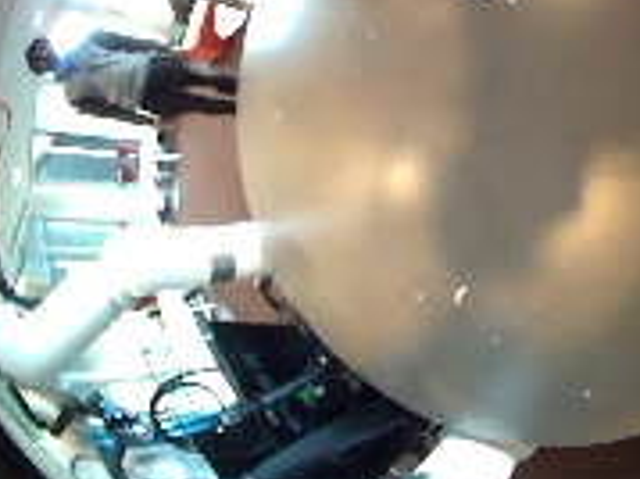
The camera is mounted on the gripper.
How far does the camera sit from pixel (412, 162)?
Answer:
about 21.5 cm
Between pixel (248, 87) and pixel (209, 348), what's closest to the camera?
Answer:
pixel (248, 87)
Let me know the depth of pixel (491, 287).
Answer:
about 18.6 cm
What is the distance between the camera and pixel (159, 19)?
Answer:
about 333.7 cm
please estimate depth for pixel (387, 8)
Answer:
about 19.2 cm
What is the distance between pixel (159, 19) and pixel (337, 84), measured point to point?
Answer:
about 536.1 cm
